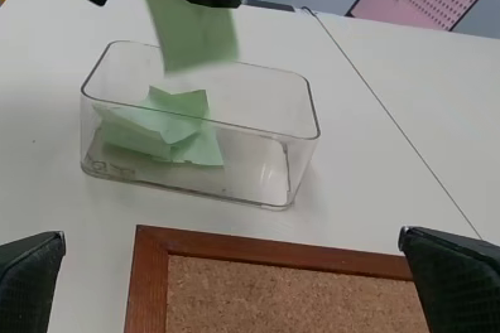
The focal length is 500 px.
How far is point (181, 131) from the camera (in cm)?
30.4
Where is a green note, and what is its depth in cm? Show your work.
Pixel: (195, 33)
Edge pixels: (154, 22), (228, 8)
Apparent size = sqrt((228 - 154)**2 + (22 - 8)**2) = 75 px
Physical size ~ 4.4 cm
Distance = focal length * physical size / apparent size = 500 * 4.4 / 75 = 29.3 cm
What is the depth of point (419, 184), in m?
0.358
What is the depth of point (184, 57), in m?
0.319
